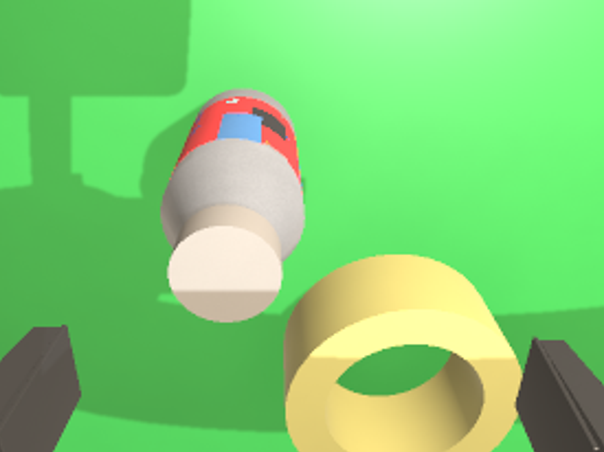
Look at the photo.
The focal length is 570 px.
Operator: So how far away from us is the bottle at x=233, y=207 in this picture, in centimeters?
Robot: 15.4 cm
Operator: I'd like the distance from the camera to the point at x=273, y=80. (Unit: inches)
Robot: 9.6 in
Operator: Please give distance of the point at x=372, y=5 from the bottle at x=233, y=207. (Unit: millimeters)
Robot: 124 mm
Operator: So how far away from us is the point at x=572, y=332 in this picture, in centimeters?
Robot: 31.3 cm
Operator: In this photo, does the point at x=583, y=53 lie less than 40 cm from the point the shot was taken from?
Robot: yep
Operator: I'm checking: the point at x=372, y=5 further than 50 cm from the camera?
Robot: nope
